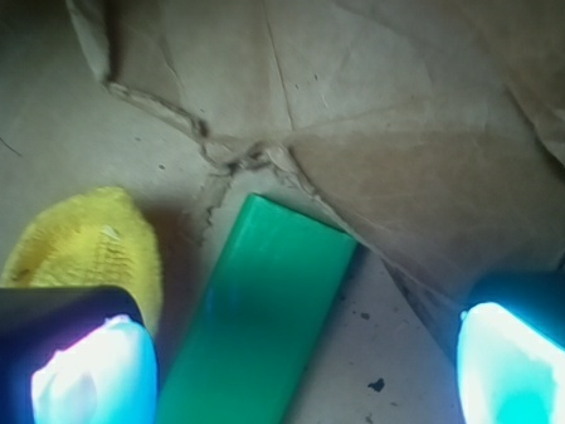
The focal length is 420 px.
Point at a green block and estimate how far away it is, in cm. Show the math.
Pixel: (266, 301)
Edge pixels: (197, 310), (308, 358)
Size in the image = √((308 − 197)² + (358 − 310)²) = 121 px
Physical size ≈ 2.9 cm
Depth = focal length × physical size / size in the image = 420 × 2.9 / 121 = 10.1 cm
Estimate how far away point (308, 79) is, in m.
0.117
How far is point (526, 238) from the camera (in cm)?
9.5
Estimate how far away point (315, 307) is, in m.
0.097
